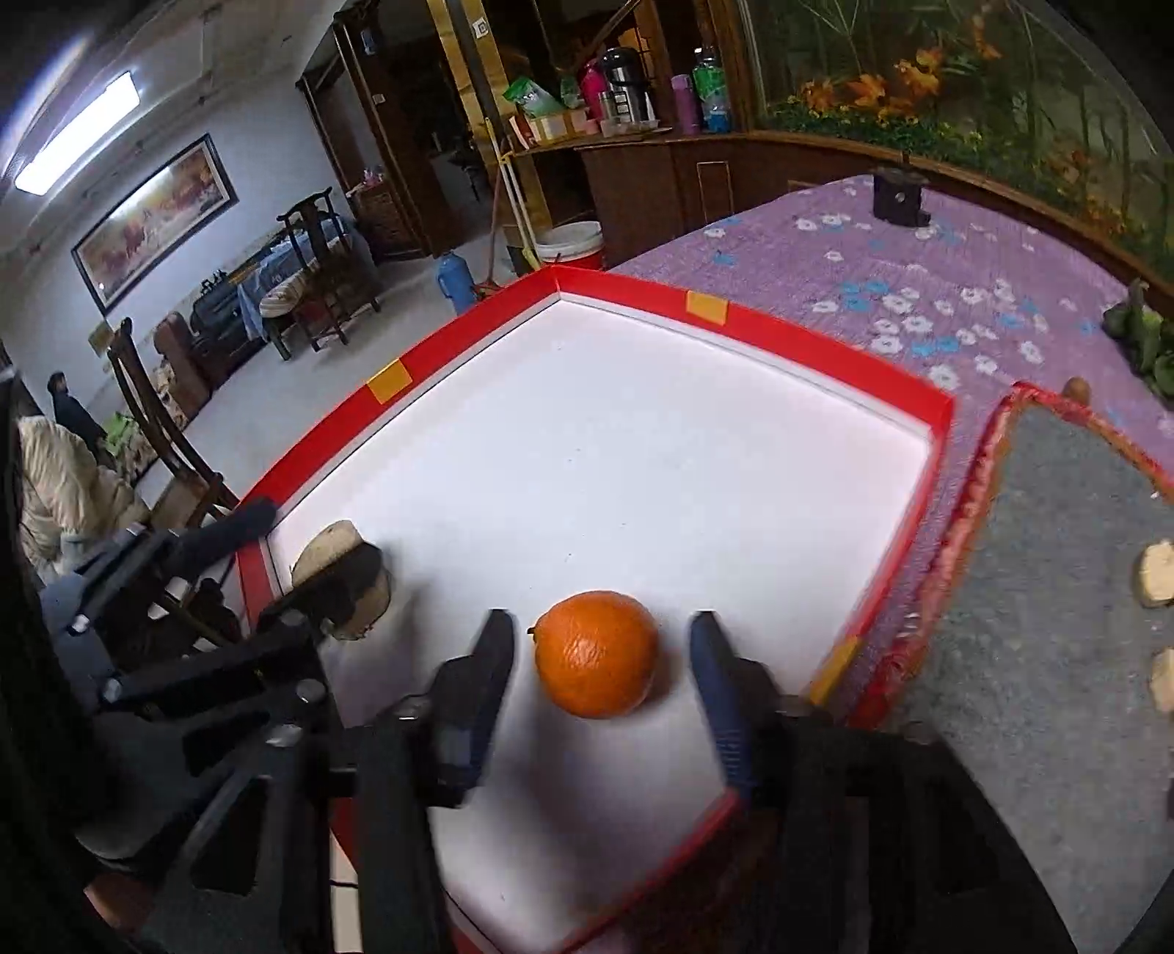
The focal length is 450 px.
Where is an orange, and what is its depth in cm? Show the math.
Position in the image: (593, 641)
Endpoints: (536, 666), (656, 644)
Span in the image = sqrt((656 - 536)^2 + (666 - 644)^2) = 122 px
Physical span: about 3.1 cm
Distance from the camera = focal length * physical span / span in the image = 450 * 3.1 / 122 = 11.4 cm
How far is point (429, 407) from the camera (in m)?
0.245
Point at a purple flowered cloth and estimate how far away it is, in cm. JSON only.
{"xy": [947, 316], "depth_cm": 23.1}
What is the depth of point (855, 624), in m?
0.112
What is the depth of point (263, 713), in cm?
6.8
